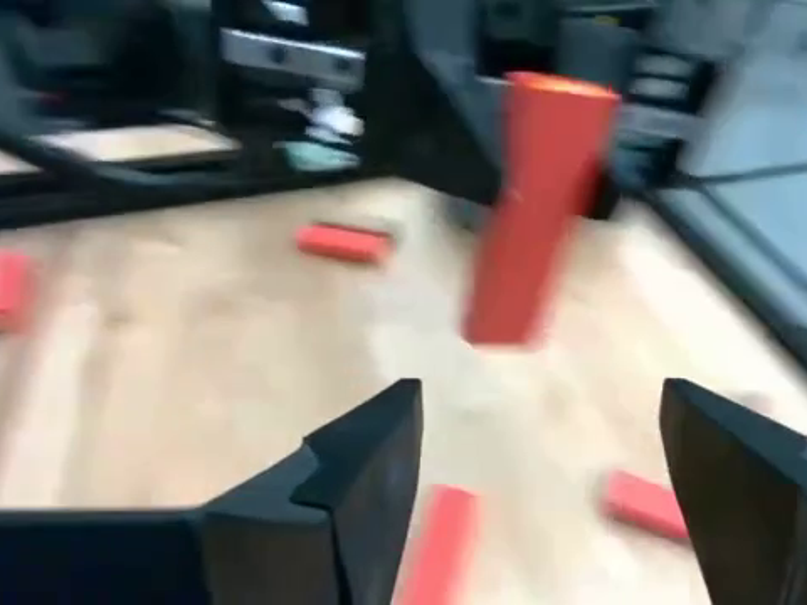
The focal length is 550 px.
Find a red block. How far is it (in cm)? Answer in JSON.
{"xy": [562, 110], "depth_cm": 12.6}
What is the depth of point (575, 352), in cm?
41.3
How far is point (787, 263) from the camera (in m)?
1.866
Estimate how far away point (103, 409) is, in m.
0.361
